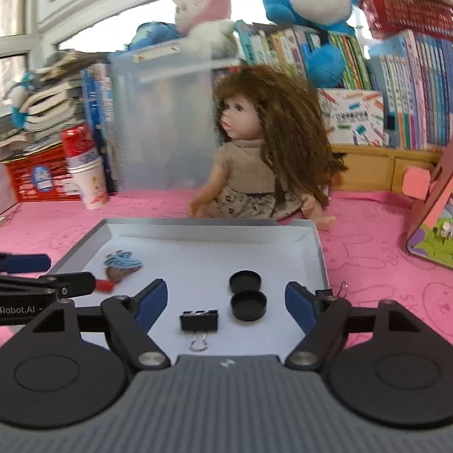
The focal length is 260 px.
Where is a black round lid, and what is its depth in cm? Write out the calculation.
Pixel: (244, 280)
Edge pixels: (229, 283), (261, 279)
Size in pixels = √((261 − 229)² + (283 − 279)²) = 32 px
Actual size ≈ 3.3 cm
Depth = focal length × actual size / size in pixels = 260 × 3.3 / 32 = 26.8 cm
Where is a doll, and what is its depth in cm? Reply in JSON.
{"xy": [275, 167], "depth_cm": 35.1}
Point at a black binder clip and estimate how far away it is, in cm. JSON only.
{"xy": [193, 321], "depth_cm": 21.5}
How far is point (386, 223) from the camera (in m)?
0.346
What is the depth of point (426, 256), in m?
0.255
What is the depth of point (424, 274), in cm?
24.0
